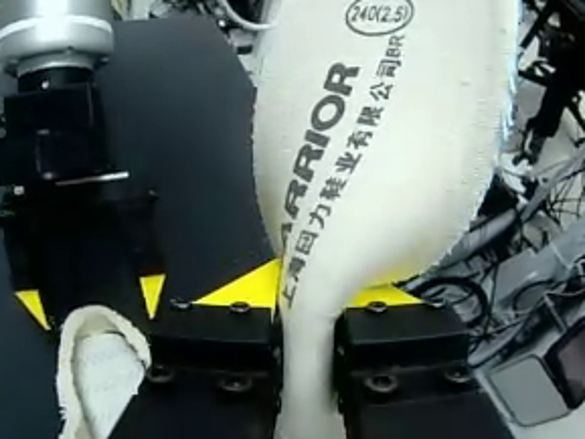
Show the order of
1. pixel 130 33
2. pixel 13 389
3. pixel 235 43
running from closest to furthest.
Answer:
pixel 13 389, pixel 130 33, pixel 235 43

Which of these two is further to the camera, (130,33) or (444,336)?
(130,33)

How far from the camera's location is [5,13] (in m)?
0.223

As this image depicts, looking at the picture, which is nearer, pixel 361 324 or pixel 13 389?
pixel 361 324

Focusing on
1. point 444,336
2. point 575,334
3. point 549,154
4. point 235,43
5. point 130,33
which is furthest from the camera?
point 549,154

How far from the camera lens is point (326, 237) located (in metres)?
0.093

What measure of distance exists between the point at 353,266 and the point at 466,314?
1.216m

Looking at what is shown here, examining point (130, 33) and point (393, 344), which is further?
point (130, 33)

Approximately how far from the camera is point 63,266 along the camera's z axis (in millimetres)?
341

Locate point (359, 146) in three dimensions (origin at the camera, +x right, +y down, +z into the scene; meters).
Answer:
(0.014, -0.015, 0.090)

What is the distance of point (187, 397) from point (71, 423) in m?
0.240

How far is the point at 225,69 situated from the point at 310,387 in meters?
0.504

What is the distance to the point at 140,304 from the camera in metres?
0.353

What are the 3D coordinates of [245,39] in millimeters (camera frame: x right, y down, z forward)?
(-203, -751, 1679)

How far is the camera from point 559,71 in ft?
5.162

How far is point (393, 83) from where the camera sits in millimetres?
86

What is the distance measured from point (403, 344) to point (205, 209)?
0.359 metres

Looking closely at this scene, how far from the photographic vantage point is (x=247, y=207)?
1.419ft

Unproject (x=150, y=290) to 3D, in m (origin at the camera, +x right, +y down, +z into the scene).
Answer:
(-0.103, 0.056, 0.304)

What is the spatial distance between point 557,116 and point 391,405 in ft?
6.917

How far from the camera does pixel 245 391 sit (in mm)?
74

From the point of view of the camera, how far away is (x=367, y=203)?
89 millimetres

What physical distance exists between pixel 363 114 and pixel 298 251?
3.4 cm
